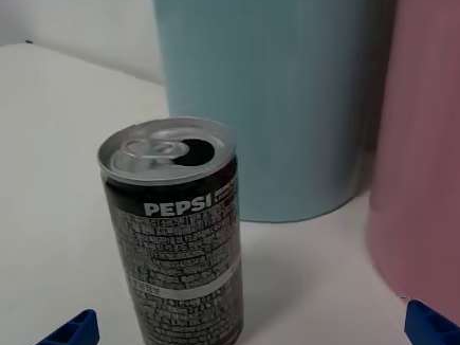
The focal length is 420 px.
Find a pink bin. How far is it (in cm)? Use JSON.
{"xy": [455, 70], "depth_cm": 15.7}
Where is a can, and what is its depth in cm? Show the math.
Position in the image: (182, 255)
Edge pixels: (119, 254), (239, 230)
Span in pixels = √((239 - 119)² + (254 - 230)²) = 122 px
Physical span ≈ 4.9 cm
Distance from the camera = focal length · physical span / span in pixels = 420 · 4.9 / 122 = 16.9 cm
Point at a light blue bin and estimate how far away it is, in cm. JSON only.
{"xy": [265, 26], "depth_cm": 21.3}
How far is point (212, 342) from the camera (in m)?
0.190
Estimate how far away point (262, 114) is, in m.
0.243
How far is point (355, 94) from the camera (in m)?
0.250
